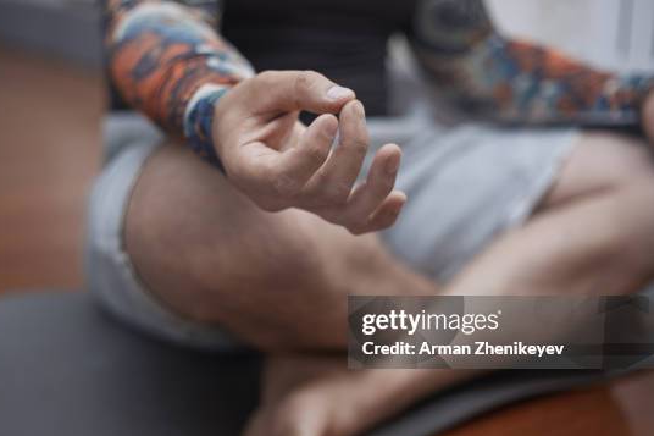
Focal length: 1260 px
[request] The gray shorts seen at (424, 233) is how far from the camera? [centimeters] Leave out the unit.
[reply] 136.2
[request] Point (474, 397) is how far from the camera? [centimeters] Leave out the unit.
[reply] 125.8
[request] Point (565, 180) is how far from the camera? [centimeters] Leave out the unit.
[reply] 138.6
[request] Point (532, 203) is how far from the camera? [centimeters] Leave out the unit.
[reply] 136.7
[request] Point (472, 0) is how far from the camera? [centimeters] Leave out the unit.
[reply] 150.1
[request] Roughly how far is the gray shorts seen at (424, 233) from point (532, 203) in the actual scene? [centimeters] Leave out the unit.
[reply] 12.3
